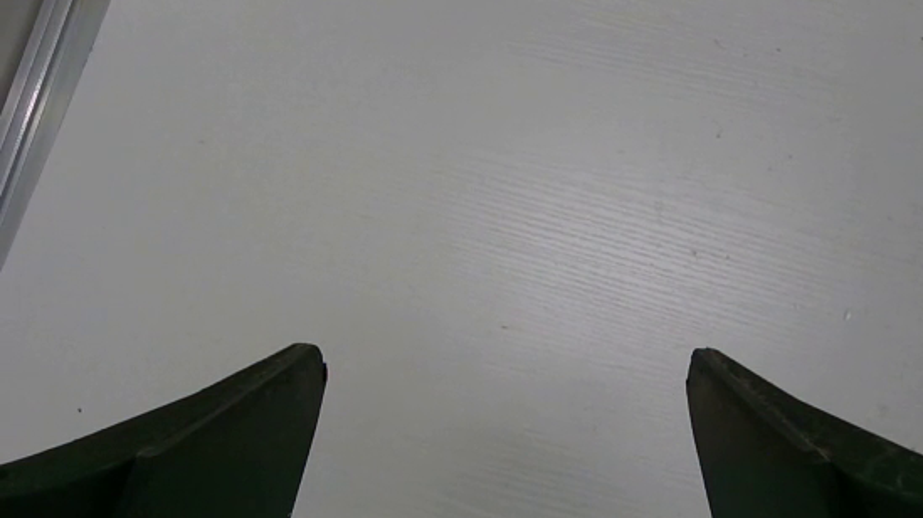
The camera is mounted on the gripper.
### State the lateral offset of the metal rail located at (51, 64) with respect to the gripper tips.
Looks like 30.1 centimetres left.

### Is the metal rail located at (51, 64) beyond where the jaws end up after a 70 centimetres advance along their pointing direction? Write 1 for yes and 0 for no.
0

